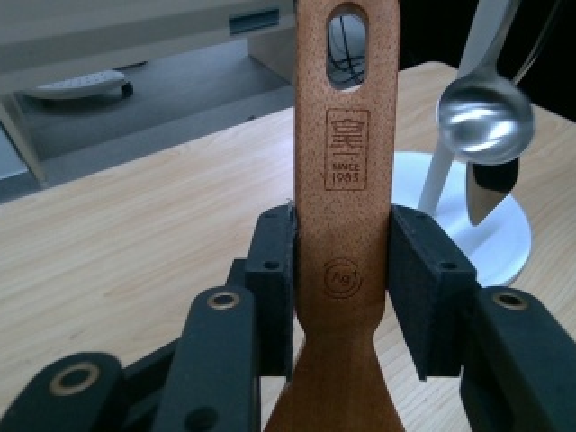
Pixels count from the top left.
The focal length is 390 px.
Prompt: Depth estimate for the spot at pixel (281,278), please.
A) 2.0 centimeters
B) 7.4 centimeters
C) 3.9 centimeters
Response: B)

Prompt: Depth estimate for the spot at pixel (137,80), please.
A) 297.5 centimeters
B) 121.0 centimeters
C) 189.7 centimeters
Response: C)

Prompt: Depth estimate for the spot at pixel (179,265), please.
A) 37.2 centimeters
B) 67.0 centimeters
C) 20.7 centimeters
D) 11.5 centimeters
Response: A)

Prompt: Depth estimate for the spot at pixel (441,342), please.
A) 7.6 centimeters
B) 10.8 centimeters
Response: A)

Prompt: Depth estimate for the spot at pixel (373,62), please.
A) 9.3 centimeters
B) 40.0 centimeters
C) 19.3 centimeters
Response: A)

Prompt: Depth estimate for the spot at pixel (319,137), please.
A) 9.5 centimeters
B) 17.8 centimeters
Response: A)

